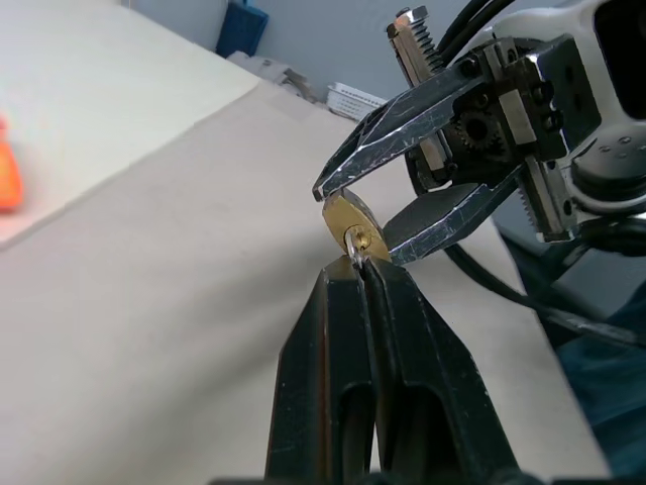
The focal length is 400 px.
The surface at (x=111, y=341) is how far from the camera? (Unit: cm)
17.9 centimeters.
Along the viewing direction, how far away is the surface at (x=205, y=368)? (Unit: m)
0.189 meters.
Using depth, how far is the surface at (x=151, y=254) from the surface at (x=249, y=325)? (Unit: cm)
7.2 centimeters.
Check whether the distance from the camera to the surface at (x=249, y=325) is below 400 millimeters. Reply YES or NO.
YES.
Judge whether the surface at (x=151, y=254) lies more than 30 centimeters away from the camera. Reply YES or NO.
NO.
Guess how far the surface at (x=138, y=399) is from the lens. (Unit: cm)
16.4 centimeters.
